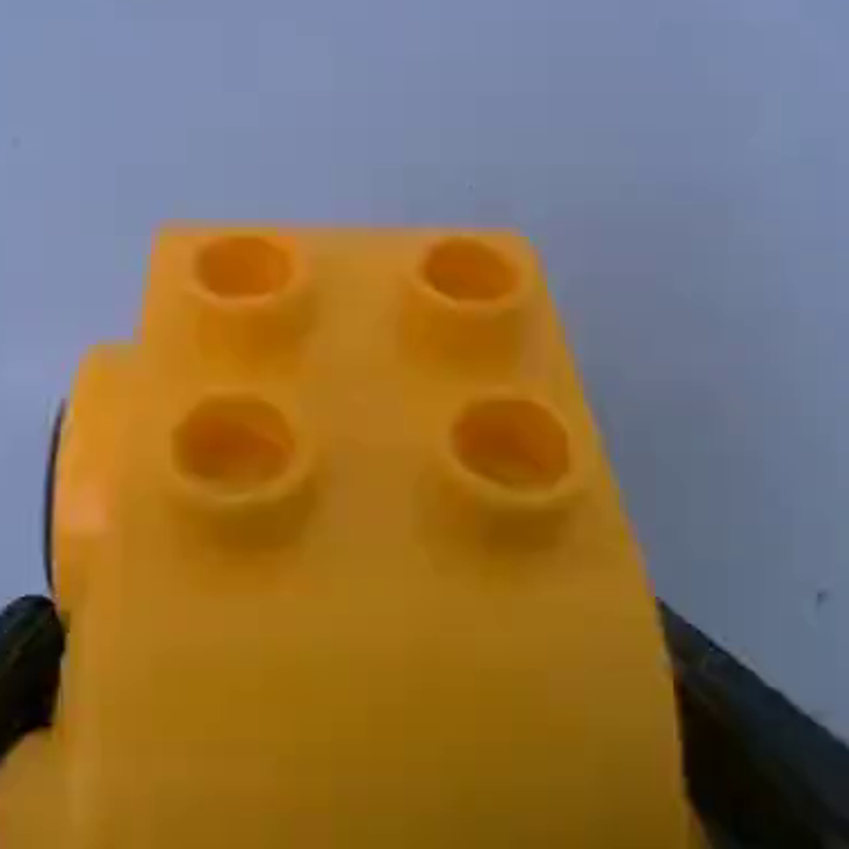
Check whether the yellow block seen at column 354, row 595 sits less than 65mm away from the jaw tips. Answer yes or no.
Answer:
Yes.
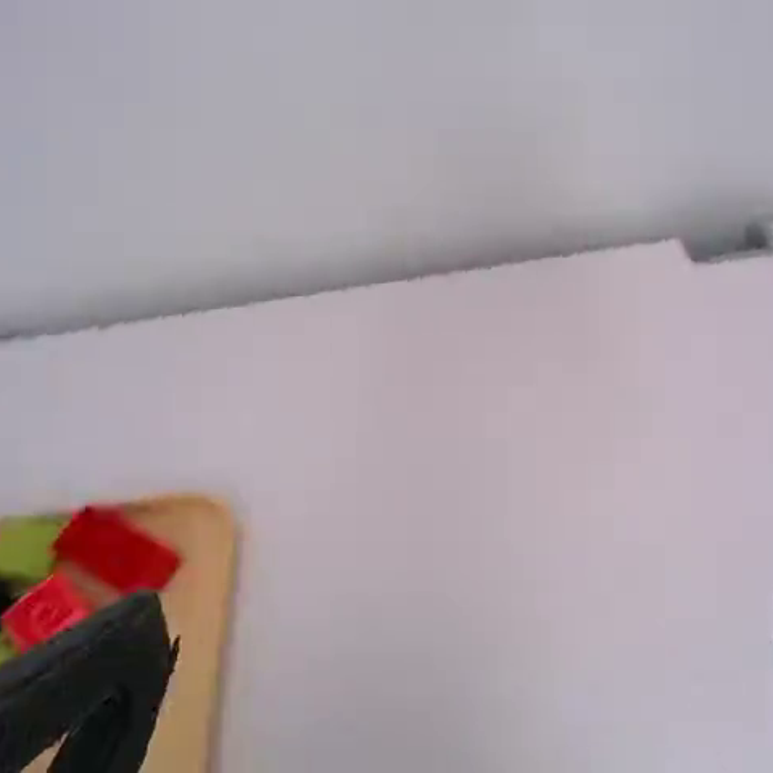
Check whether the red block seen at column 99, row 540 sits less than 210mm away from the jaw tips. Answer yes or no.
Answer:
No.
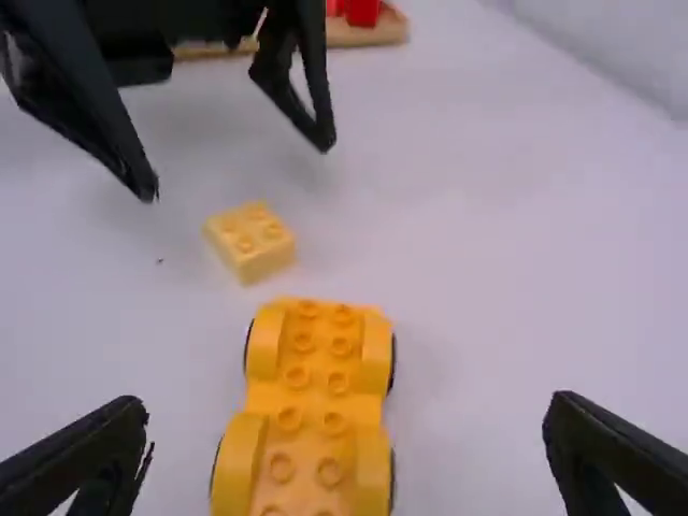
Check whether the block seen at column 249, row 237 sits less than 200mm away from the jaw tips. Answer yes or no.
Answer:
Yes.
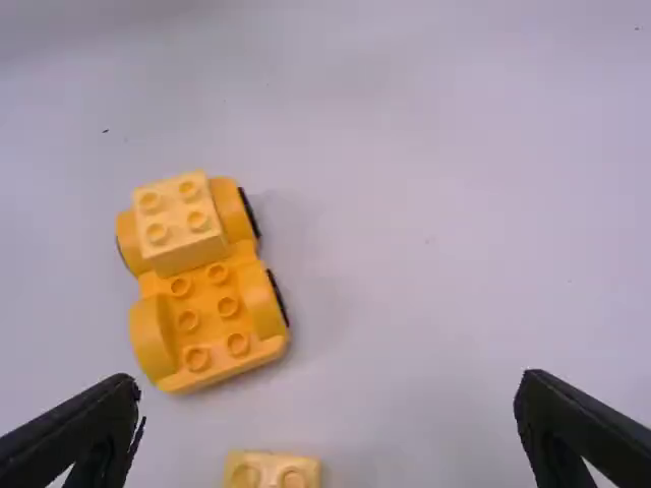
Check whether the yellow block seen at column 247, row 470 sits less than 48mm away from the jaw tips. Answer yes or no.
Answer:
No.
